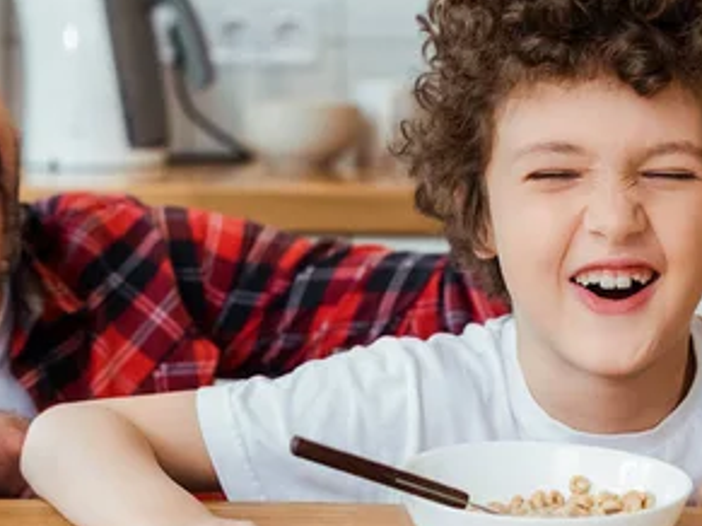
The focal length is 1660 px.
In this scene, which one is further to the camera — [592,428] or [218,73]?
[218,73]

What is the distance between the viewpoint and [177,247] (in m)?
1.70

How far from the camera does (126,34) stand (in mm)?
2541

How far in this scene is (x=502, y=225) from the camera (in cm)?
121

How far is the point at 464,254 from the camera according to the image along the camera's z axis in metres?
1.38

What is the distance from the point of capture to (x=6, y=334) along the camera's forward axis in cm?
163

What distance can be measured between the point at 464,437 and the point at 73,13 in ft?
4.92

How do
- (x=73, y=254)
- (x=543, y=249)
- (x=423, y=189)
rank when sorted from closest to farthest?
(x=543, y=249) < (x=423, y=189) < (x=73, y=254)

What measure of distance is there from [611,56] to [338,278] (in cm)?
56

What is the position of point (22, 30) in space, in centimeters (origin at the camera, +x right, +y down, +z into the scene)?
(-54, -38, 271)

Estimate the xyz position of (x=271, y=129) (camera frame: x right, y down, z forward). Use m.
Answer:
(-0.12, -0.20, 2.52)

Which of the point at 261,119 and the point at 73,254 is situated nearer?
the point at 73,254

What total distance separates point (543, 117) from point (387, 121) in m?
1.48

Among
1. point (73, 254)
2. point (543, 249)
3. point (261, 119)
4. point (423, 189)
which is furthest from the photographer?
point (261, 119)

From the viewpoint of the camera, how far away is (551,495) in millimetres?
988

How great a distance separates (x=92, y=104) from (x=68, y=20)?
0.15 m

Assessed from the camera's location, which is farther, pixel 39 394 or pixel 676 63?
pixel 39 394

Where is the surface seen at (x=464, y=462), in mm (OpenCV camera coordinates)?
(69, 121, 1016)

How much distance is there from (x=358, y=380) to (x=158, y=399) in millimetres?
154

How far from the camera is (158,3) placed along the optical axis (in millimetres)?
2600

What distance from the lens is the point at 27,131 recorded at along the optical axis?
8.72 ft

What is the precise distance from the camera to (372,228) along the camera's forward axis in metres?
2.22

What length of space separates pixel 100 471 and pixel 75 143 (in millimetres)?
1565
